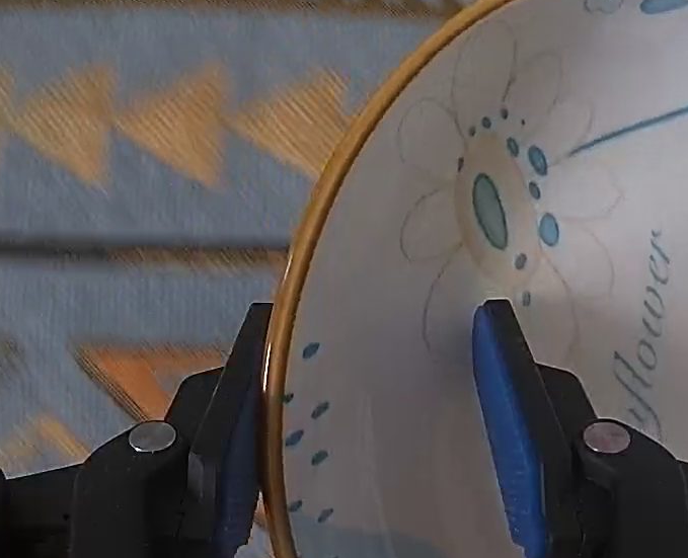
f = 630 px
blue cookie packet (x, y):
no blue cookie packet visible
